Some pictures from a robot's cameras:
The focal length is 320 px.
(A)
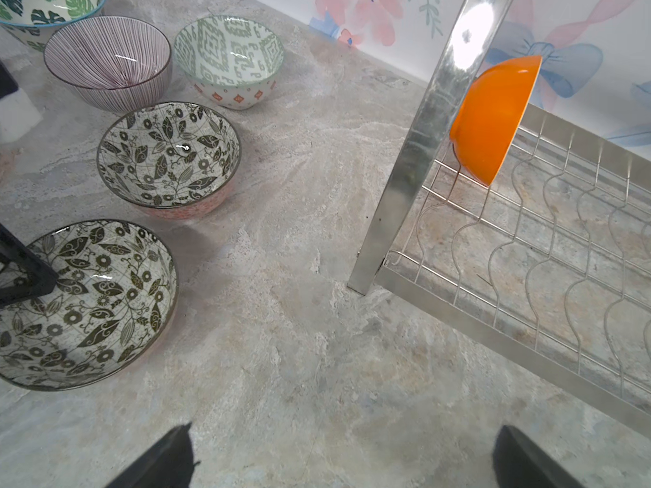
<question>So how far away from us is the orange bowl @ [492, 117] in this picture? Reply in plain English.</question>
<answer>Close to 287 millimeters.</answer>
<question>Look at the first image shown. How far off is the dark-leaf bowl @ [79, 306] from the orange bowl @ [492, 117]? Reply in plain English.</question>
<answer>I'd say 380 millimeters.</answer>
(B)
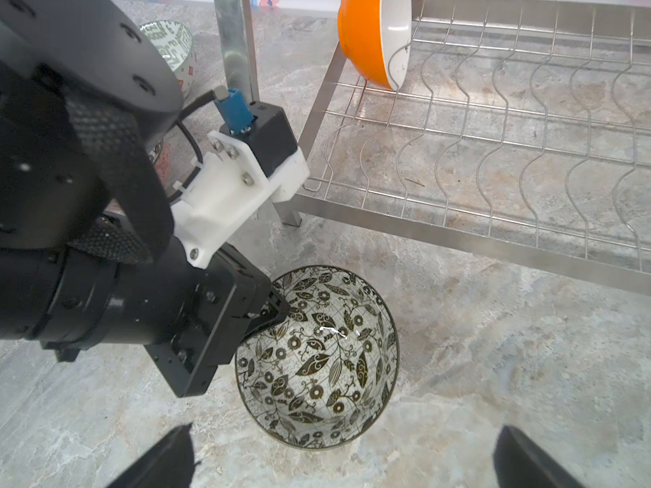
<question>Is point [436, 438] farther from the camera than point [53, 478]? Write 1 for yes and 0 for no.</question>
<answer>0</answer>
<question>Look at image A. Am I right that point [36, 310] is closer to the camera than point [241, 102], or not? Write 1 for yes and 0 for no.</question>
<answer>1</answer>
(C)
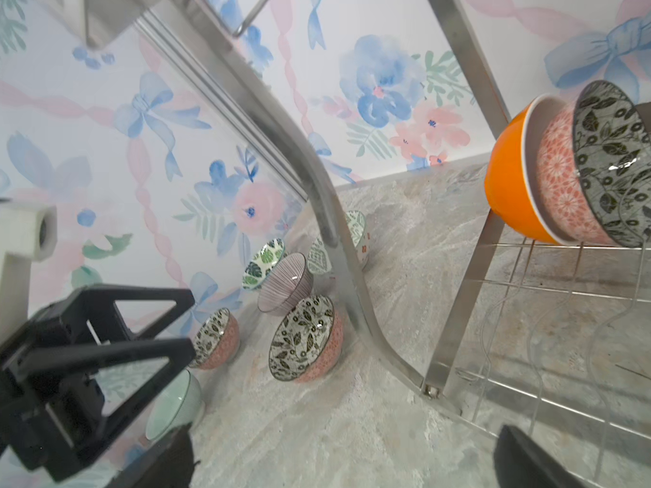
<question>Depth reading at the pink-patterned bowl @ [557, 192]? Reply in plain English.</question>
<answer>Approximately 218 millimeters.</answer>
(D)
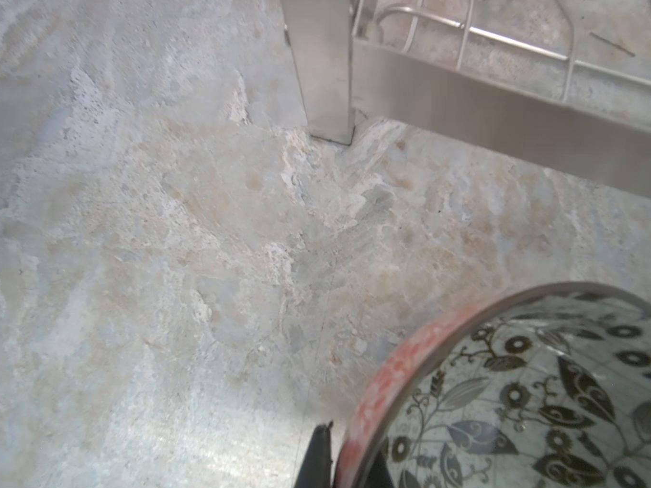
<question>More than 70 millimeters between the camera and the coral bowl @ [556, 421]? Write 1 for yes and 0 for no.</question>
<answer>1</answer>
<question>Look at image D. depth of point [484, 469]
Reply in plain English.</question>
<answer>Point [484, 469] sits about 114 millimeters away.</answer>
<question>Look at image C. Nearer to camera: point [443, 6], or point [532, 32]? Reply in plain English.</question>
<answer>The nearer one is point [443, 6].</answer>
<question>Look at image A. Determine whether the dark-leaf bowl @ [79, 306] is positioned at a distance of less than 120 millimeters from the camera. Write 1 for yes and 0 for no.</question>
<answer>0</answer>
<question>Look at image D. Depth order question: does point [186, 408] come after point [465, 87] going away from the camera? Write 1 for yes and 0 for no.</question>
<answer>1</answer>
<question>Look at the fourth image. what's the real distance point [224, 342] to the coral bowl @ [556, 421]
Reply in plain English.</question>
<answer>That's roughly 134 millimeters.</answer>
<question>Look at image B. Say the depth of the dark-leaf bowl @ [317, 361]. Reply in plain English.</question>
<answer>Somewhere near 261 millimeters.</answer>
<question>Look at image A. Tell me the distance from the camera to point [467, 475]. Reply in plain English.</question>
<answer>245 millimeters or so.</answer>
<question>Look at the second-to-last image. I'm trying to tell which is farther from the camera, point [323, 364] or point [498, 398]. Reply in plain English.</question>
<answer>point [323, 364]</answer>
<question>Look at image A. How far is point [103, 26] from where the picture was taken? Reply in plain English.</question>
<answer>374 millimeters from the camera.</answer>
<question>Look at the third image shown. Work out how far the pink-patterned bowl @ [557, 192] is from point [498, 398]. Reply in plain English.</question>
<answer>Estimated: 167 millimeters.</answer>
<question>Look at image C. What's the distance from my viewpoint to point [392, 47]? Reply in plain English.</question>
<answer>Around 464 millimeters.</answer>
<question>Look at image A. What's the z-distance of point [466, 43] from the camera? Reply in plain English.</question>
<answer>159 millimeters, roughly.</answer>
